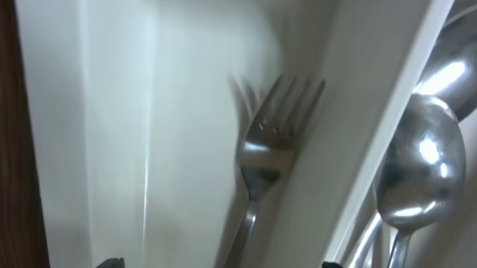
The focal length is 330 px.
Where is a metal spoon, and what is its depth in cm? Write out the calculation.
Location: (419, 190)
Edge pixels: (375, 188), (453, 213)
Apparent size = √((453 − 375)² + (213 − 188)²) = 82 px
Actual size ≈ 3.8 cm
Distance = focal length × actual size / apparent size = 330 × 3.8 / 82 = 15.3 cm
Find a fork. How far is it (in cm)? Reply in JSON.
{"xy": [266, 153], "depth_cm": 16.4}
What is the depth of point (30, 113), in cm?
11.4
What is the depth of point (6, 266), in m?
0.225
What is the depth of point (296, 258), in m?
0.158
